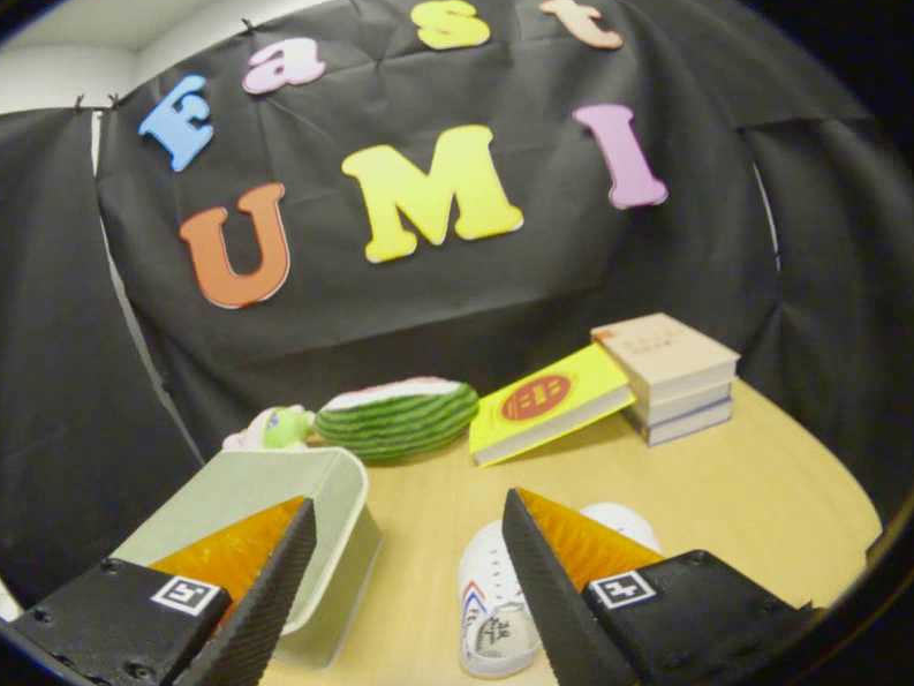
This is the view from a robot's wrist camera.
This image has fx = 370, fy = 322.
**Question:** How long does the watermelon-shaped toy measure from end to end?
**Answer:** close to 28.7cm

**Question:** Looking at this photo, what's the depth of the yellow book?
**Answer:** It's roughly 57.0cm from the lens.

